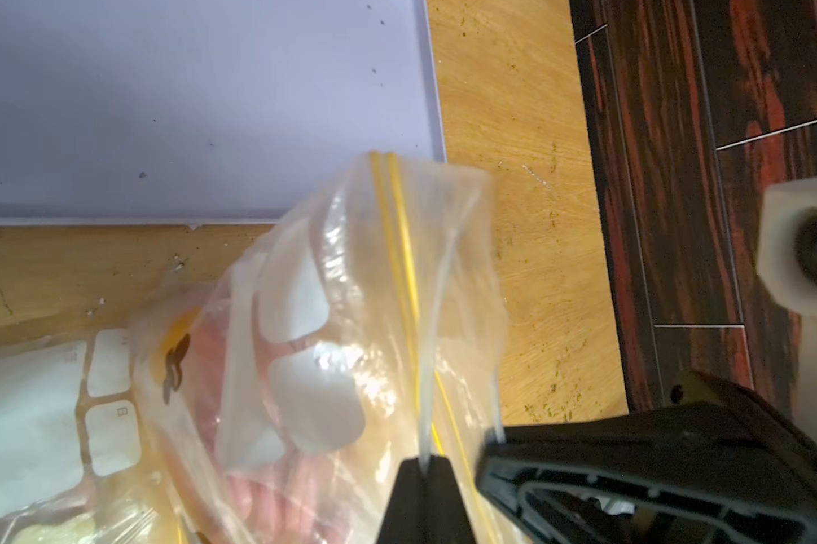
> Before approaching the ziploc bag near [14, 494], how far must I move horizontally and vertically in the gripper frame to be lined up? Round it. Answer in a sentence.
To center the ziploc bag near [14, 494] on the tool axis, the gripper moves 14 cm left and 4 cm down.
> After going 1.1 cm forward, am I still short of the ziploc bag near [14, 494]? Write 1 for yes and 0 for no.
1
